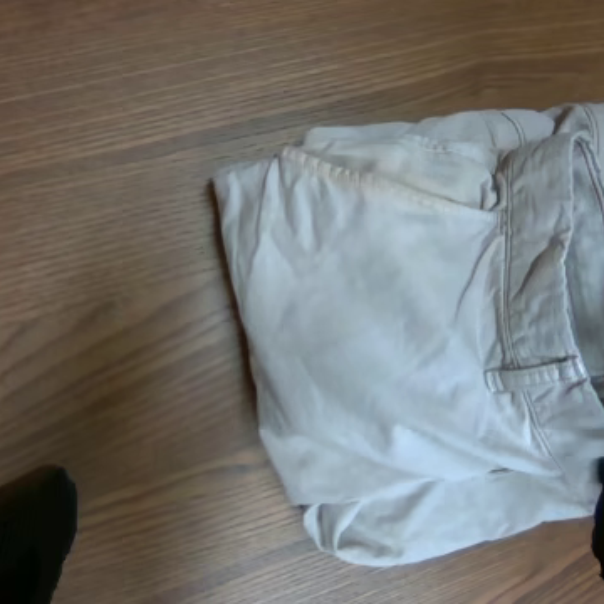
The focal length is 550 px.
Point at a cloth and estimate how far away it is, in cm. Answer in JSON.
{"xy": [425, 235], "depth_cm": 33.7}
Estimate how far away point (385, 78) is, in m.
0.393
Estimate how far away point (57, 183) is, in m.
0.341
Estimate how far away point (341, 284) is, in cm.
33.3
